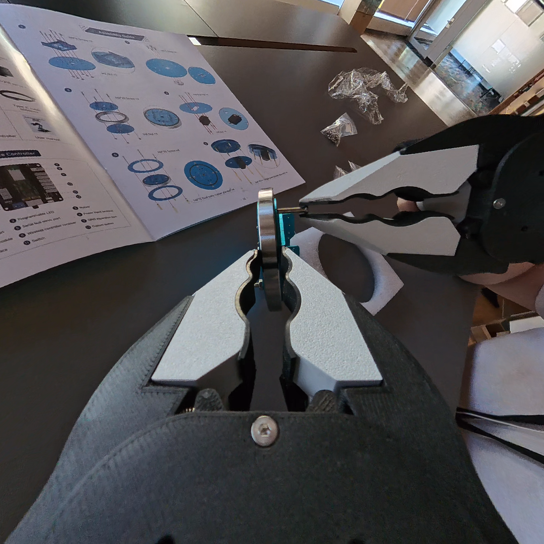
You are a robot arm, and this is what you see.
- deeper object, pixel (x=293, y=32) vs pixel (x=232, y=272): pixel (x=293, y=32)
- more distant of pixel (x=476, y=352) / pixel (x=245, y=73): pixel (x=245, y=73)
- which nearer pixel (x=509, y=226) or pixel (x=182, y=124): pixel (x=509, y=226)
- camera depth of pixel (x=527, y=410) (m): 0.23
